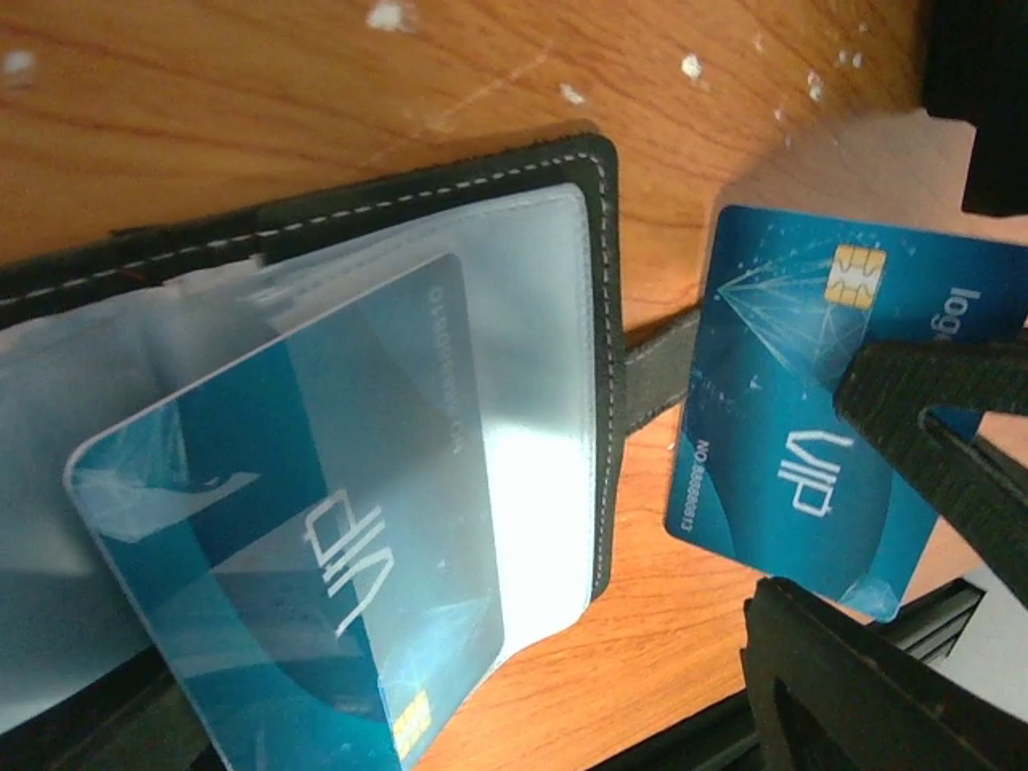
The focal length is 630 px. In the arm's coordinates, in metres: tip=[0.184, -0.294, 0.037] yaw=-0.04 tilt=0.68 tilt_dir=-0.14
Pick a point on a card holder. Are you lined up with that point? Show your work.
Card holder: pixel (145, 314)
Spot straight below the gripper: (462, 562)
Gap right in the image ≈ -0.033 m
Gap up in the image ≈ 0.051 m
Image right, in the arm's axes = (cos(yaw), sin(yaw)) = (cos(-0.04), sin(-0.04)) = (0.999, -0.040)
Image up, in the arm's axes = (-sin(yaw), cos(yaw)) = (0.040, 0.999)
Move = gap right × image right + gap up × image up = -0.033 × (0.999, -0.040) + 0.051 × (0.040, 0.999) = (-0.031, 0.052) m
New position = tip + move = (0.184, -0.294) + (-0.031, 0.052) = (0.153, -0.242) m
Length of the move = √((-0.031)² + 0.052²) = 0.061 m
Lined up (within 0.02 m)? 0.061 ≥ 0.02, so no
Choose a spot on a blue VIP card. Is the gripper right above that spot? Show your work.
Blue VIP card: pixel (291, 521)
Spot straight below the gripper: (462, 562)
Gap right in the image ≈ -0.026 m
Gap up in the image ≈ 0.027 m
Image right, in the arm's axes = (cos(yaw), sin(yaw)) = (cos(-0.04), sin(-0.04)) = (0.999, -0.040)
Image up, in the arm's axes = (-sin(yaw), cos(yaw)) = (0.040, 0.999)
Move = gap right × image right + gap up × image up = -0.026 × (0.999, -0.040) + 0.027 × (0.040, 0.999) = (-0.025, 0.028) m
New position = tip + move = (0.184, -0.294) + (-0.025, 0.028) = (0.159, -0.266) m
Length of the move = √((-0.025)² + 0.028²) = 0.038 m
Lined up (within 0.02 m)? 0.038 ≥ 0.02, so no
